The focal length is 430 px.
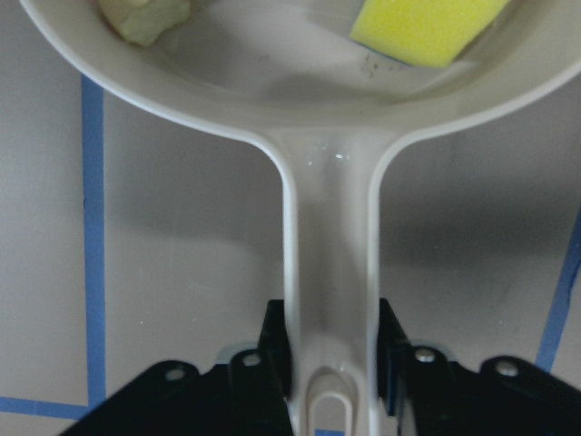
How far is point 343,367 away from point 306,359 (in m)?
0.013

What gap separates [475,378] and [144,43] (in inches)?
6.45

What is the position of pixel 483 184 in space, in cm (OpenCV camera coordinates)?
(8.8, -1.5, 20.0)

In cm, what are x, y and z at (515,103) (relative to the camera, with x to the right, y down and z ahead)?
(7.1, -3.7, 13.8)

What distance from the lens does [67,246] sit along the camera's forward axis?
21.0cm

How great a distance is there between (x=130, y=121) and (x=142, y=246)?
60 millimetres

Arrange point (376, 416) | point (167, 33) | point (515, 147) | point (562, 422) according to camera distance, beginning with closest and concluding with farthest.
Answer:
point (562, 422), point (376, 416), point (167, 33), point (515, 147)

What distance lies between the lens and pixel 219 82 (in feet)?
0.588

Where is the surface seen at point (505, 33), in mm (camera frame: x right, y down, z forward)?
(80, -71, 164)

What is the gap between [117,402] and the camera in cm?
9.1

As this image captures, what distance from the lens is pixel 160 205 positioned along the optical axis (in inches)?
8.04

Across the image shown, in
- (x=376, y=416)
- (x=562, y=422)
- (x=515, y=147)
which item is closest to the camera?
(x=562, y=422)

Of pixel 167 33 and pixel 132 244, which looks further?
pixel 132 244

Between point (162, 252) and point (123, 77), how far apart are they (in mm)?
95

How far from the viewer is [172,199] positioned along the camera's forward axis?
203 mm

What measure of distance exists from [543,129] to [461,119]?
0.082 metres

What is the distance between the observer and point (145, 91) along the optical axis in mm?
141

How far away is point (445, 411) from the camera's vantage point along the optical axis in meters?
0.091

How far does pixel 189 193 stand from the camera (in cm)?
20.3

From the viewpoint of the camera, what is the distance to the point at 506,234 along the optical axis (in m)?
0.207

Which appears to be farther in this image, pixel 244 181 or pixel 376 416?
pixel 244 181

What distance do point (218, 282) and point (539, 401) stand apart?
153 mm

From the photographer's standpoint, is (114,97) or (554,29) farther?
(114,97)
